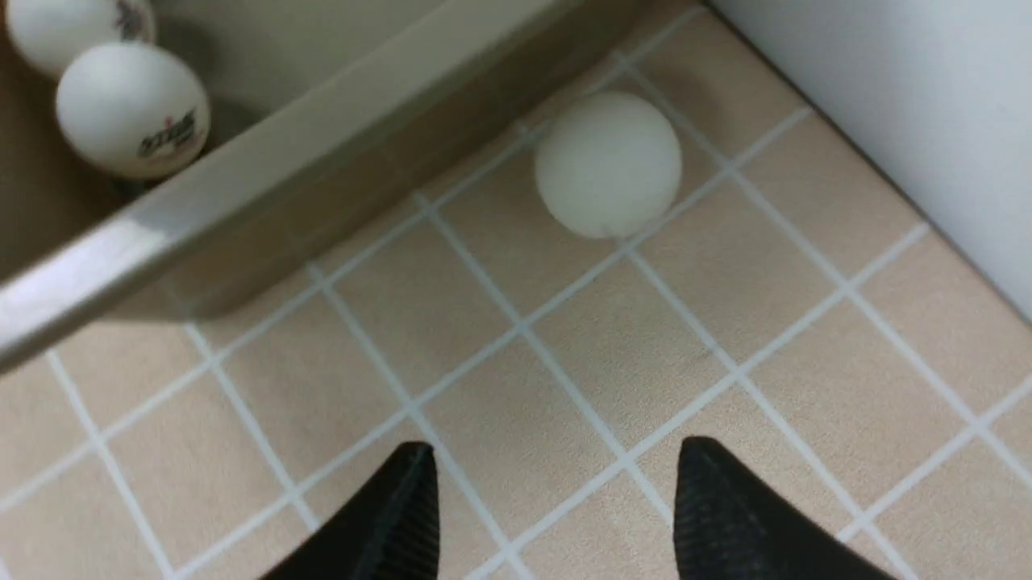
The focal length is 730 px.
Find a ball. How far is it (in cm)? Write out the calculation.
Position in the image: (607, 155)
Edge pixels: (548, 210), (668, 121)
Size in the image = sqrt((668 - 548)^2 + (210 - 121)^2) = 149 px
Actual size: about 4.0 cm
Depth = focal length * actual size / size in the image = 730 * 4.0 / 149 = 19.6 cm
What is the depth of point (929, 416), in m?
0.191
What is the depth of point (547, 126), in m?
0.223
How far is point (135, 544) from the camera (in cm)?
19.8
